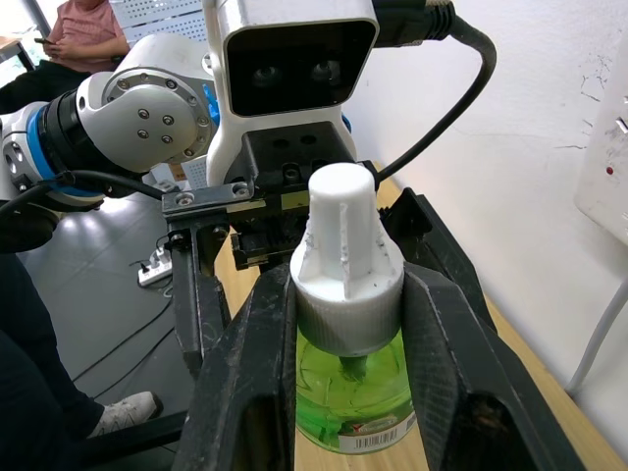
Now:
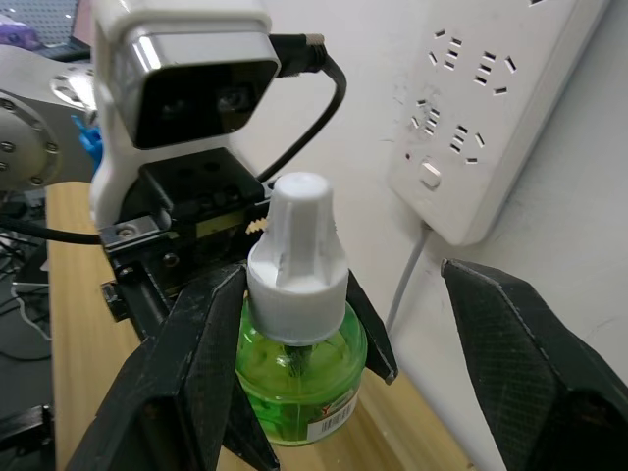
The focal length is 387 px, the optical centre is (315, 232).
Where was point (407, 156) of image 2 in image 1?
[609, 170]
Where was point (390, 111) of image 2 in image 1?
[576, 111]
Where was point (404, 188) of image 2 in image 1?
[604, 212]
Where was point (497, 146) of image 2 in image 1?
out of view
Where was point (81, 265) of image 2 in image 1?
[244, 287]
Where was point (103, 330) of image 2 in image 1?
hidden
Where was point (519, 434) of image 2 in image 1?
on the gripper
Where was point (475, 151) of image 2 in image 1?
out of view
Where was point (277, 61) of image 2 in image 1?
moved
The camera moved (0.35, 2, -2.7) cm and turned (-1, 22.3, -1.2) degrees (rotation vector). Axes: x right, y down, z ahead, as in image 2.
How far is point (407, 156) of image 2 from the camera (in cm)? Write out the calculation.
Match in image 1: (609, 170)
Lens distortion: small
Corrected for the turn = (609, 170) rotated by (1, -22.3, 1.2) degrees = (420, 178)
Parallax in y = 178 - 156 = 22 px
Pixels from centre = 178 - 232 = -54 px
Depth = (focal length * move down - pixels from centre * move ahead) / parallax = (387 * 2 - (-54) * (-2.7)) / 22 = (774 - 145.8) / 22 = 628.2 / 22 = 28.6 cm
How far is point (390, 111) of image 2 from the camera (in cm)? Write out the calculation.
Match in image 1: (576, 111)
Lens distortion: small
Corrected for the turn = (576, 111) rotated by (1, -22.3, 1.2) degrees = (398, 126)
Parallax in y = 126 - 111 = 15 px
Pixels from centre = 126 - 232 = -106 px
Depth = (focal length * move down - pixels from centre * move ahead) / parallax = (387 * 2 - (-106) * (-2.7)) / 15 = (774 - 286.2) / 15 = 487.8 / 15 = 32.5 cm
